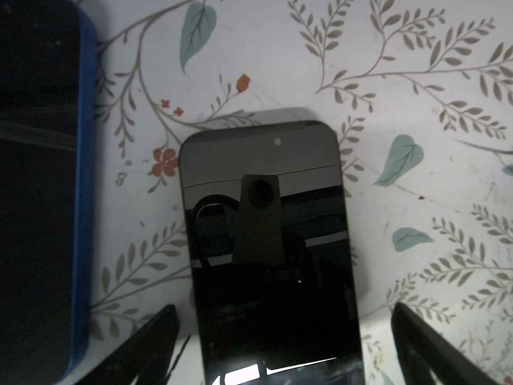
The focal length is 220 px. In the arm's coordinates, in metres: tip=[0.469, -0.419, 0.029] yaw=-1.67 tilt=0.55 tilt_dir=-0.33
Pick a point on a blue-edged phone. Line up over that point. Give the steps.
Blue-edged phone: at (36, 44)
Going straight down, the gripper lands at: (283, 314)
Offset right in the image ≈ -0.099 m
Offset up in the image ≈ 0.105 m
Image right, in the arm's axes = (cos(yaw), sin(yaw)) = (cos(-1.67), sin(-1.67)) = (-0.099, -0.995)
Image up, in the arm's axes = (-sin(yaw), cos(yaw)) = (0.995, -0.099)
Move = offset right · image right + offset up · image up = -0.099 · (-0.099, -0.995) + 0.105 · (0.995, -0.099) = (0.114, 0.088) m
Goal = tip + move = (0.469, -0.419) + (0.114, 0.088) = (0.583, -0.331) m
Length of the move = √(0.114² + 0.088²) = 0.144 m
Lined up before the move (within 0.02 m)? 0.144 ≥ 0.02, so no
